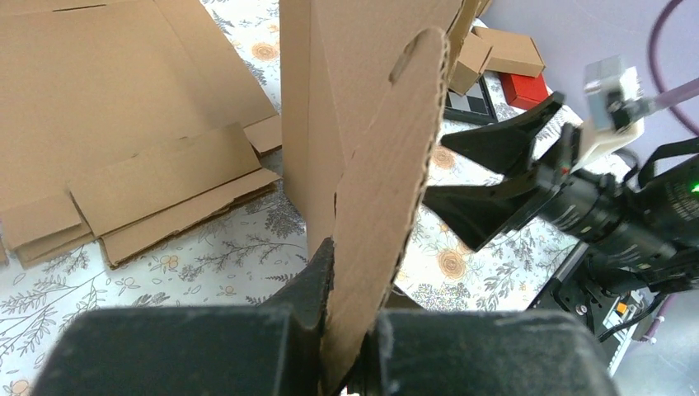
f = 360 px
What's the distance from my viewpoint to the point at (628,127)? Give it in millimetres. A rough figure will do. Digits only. 241
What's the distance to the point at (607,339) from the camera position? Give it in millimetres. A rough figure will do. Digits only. 480
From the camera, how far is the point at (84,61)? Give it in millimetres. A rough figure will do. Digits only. 421
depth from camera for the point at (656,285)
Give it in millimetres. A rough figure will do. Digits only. 432
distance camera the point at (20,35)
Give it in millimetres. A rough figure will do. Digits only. 408
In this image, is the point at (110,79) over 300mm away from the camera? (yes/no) Yes
